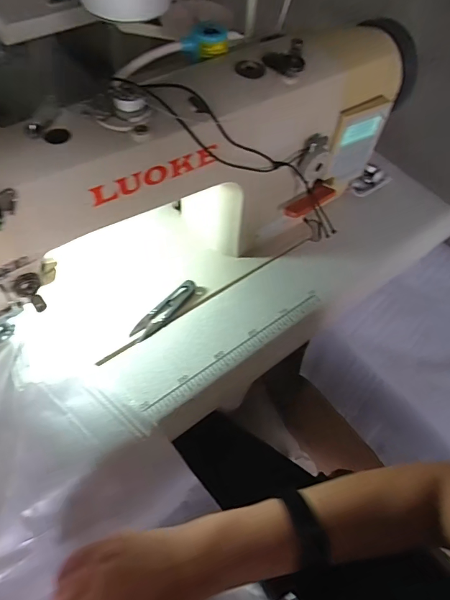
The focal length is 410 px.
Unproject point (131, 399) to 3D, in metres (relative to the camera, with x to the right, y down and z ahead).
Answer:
(-0.100, 0.106, 0.439)

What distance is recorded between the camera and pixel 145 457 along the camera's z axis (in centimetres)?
43.5

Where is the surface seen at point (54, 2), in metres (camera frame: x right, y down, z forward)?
(-0.404, -0.703, 0.973)

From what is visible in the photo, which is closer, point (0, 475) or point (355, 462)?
point (0, 475)

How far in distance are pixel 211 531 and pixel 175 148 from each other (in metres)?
0.323

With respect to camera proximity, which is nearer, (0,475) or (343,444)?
(0,475)

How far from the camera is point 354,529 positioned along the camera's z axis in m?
0.354

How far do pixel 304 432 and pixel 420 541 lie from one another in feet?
2.856

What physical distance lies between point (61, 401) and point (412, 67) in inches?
22.31

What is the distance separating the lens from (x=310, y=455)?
3.935 ft

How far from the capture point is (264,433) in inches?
49.05

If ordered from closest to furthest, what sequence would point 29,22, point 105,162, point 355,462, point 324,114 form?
point 105,162 < point 324,114 < point 29,22 < point 355,462

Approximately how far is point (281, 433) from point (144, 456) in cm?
88.4

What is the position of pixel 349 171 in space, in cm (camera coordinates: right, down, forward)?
(17.3, -17.9, 57.4)

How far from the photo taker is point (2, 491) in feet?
1.234

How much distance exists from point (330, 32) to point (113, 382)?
0.519 m

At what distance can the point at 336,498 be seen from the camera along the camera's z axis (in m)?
0.359

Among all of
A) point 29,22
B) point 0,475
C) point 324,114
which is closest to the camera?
point 0,475

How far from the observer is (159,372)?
462 millimetres

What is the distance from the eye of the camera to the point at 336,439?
1117mm

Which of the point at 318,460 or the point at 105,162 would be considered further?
the point at 318,460

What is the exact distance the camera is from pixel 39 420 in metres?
0.419

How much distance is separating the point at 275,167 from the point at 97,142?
0.656ft
